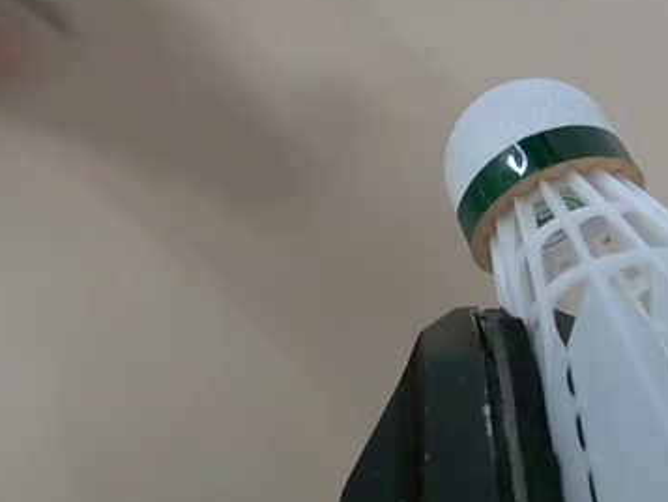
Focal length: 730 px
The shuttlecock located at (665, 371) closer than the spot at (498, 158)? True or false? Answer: true
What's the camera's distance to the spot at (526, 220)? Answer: around 0.091 m
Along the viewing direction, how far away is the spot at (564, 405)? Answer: around 0.064 m
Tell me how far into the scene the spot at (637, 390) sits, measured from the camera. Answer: around 0.061 m
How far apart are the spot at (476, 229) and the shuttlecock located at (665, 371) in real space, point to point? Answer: around 0.040 m
